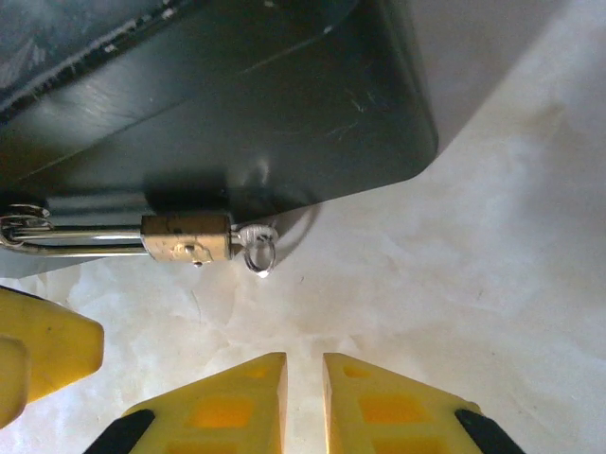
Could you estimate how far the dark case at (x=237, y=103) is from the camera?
7.2 cm from the camera.
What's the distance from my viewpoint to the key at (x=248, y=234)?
It's roughly 12.3 cm from the lens.
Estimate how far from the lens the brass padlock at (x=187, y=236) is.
It's about 11.5 cm away.
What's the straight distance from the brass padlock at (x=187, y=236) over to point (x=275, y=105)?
~5.8 cm
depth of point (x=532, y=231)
Somewhere near 9.7 cm.
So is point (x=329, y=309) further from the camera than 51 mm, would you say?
Yes
